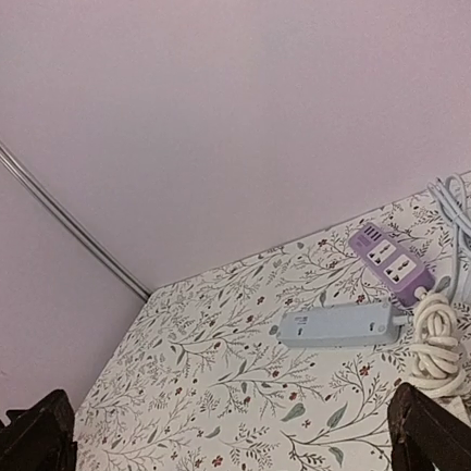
If the next step is backing off from the purple power strip at pixel 389,265, which way, left or right in the camera image, should the gripper head?

Left.

Should someone behind the camera, looking the same way, grab the purple power strip at pixel 389,265 with their left or right hand if they want to reach across their body?

Left.

